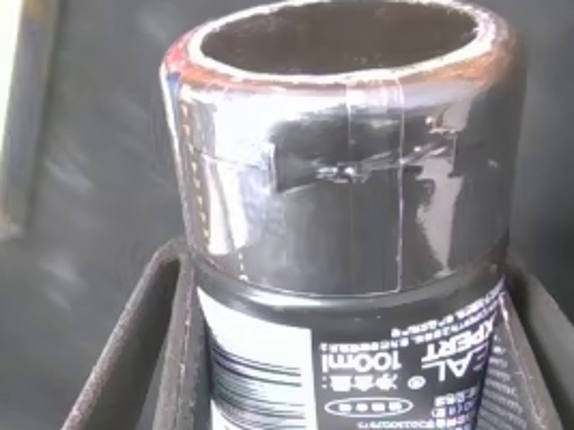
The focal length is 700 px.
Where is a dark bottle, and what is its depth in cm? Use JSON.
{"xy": [345, 95], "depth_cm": 8.1}
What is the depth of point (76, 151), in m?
0.249
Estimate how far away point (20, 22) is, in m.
0.224
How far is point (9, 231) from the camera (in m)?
0.264
